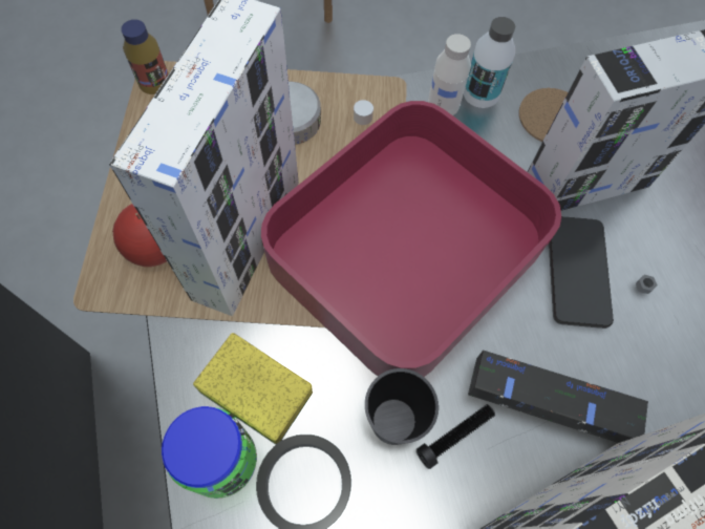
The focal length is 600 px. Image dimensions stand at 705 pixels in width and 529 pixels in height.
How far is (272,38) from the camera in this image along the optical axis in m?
0.525

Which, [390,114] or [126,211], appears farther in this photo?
[390,114]

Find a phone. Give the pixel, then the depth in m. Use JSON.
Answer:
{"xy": [580, 274], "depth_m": 0.723}

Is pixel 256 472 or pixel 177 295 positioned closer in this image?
pixel 256 472

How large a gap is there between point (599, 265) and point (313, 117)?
15.87 inches

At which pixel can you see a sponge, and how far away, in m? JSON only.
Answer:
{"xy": [254, 387], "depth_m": 0.628}

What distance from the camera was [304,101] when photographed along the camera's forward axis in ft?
2.580

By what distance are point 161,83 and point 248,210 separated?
0.314 metres

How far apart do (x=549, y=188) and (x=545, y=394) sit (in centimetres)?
25.0

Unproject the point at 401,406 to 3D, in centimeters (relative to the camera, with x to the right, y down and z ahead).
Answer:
(5.3, 15.5, 65.5)

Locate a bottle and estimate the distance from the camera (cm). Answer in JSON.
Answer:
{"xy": [144, 57], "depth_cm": 76.8}

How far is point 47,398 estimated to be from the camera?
1.212m

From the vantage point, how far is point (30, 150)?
1.776 meters

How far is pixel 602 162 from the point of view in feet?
2.221

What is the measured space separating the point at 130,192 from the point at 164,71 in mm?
394

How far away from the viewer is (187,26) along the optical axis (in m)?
1.997

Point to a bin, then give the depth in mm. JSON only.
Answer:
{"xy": [408, 236], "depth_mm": 742}

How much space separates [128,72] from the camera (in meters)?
1.909

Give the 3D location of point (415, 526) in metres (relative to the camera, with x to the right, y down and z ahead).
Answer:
(0.065, 0.266, 0.609)

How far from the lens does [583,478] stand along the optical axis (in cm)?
53.0
